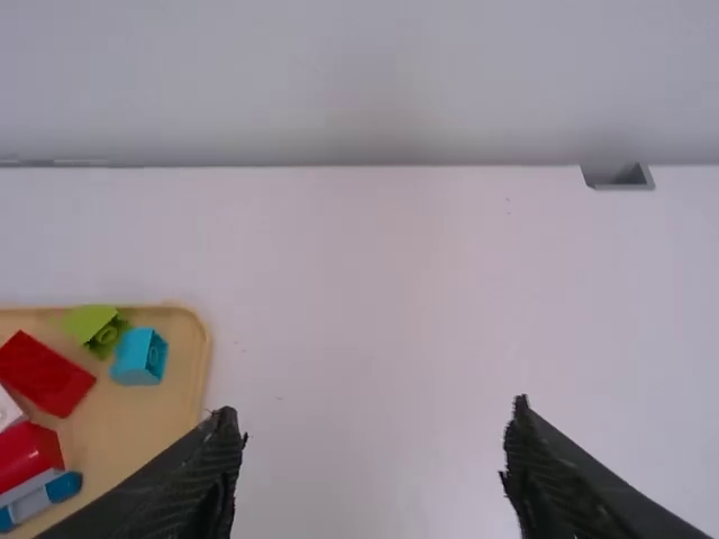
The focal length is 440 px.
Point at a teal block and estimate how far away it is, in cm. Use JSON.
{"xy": [140, 353], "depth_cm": 29.5}
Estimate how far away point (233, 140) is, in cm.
42.2
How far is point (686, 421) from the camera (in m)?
0.305
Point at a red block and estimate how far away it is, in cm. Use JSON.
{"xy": [34, 370], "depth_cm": 29.3}
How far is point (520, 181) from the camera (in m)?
0.418
